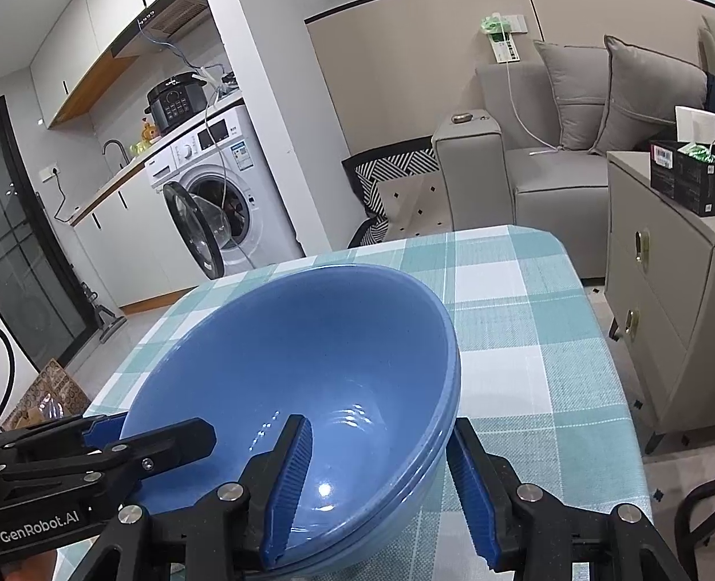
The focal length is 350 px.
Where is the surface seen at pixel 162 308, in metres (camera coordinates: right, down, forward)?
(-1.298, 0.079, 2.086)

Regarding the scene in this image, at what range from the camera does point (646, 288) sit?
18.63 inches

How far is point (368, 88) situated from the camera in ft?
4.91

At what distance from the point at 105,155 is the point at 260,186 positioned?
6.272 ft

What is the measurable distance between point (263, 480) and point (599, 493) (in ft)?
0.64

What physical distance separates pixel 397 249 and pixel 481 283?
0.17 m

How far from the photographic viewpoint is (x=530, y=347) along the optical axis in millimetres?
270

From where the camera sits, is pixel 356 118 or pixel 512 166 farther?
pixel 356 118

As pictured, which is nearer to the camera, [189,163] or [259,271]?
[259,271]

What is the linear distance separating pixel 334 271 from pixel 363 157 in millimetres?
1609

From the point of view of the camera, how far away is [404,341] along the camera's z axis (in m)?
0.17

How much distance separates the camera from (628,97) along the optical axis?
72.9cm

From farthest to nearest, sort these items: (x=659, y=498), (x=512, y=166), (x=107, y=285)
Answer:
(x=107, y=285) → (x=512, y=166) → (x=659, y=498)

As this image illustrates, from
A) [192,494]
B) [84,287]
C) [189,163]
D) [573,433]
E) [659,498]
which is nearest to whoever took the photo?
[192,494]

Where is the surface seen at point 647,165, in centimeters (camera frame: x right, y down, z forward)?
(52.1, -25.7, 45.3)

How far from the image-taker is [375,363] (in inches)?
7.59

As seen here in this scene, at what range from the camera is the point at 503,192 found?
87.6 cm

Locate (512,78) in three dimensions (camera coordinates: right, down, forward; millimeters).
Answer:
(610, -903, 1157)

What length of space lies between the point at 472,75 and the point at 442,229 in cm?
77.8

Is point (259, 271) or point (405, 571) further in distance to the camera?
point (259, 271)

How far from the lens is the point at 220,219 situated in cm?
134.4

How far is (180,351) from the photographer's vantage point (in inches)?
7.71

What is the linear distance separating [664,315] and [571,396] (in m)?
0.38
